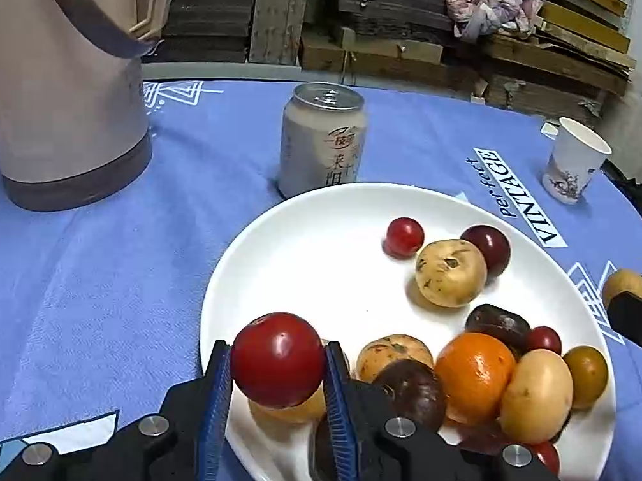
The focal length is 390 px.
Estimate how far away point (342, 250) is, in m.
0.27
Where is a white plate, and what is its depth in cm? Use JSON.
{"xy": [309, 258], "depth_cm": 25.6}
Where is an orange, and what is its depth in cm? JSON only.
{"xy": [475, 364], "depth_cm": 16.4}
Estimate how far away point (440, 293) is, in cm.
22.1
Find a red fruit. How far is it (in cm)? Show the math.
Pixel: (405, 237)
Opposite edges: (398, 257), (410, 218)
Span in the image = √((410 - 398)² + (257 - 218)²) = 41 px
True span ≈ 2.8 cm
Depth = focal length × true span / span in the image = 390 × 2.8 / 41 = 26.6 cm
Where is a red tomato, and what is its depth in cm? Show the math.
Pixel: (277, 355)
Opposite edges: (249, 323), (306, 399)
Span in the image = √((306 - 249)² + (399 - 323)²) = 95 px
True span ≈ 2.9 cm
Depth = focal length × true span / span in the image = 390 × 2.9 / 95 = 11.9 cm
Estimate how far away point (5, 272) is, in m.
0.24
